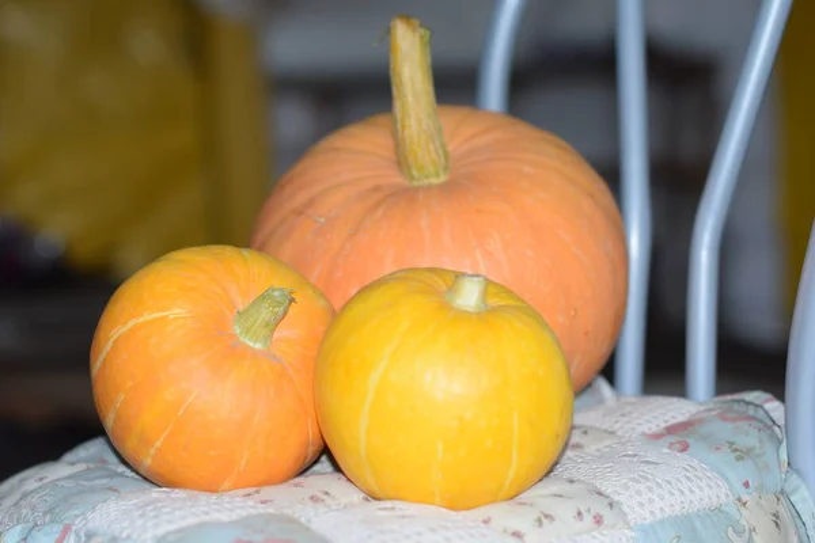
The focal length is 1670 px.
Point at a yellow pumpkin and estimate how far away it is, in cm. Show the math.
Pixel: (443, 391)
Edge pixels: (318, 353), (568, 429)
Size in the image = sqrt((568 - 318)^2 + (429 - 353)^2) = 261 px
Real size ≈ 15.0 cm
Depth = focal length * real size / size in the image = 1670 * 15.0 / 261 = 96.0 cm
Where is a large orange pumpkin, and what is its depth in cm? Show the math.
Pixel: (455, 208)
Edge pixels: (303, 156), (626, 268)
Size in the image = sqrt((626 - 303)^2 + (268 - 156)^2) = 342 px
Real size ≈ 23.8 cm
Depth = focal length * real size / size in the image = 1670 * 23.8 / 342 = 116.2 cm
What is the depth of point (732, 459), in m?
1.068
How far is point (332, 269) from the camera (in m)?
1.142
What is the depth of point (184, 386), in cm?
99.1
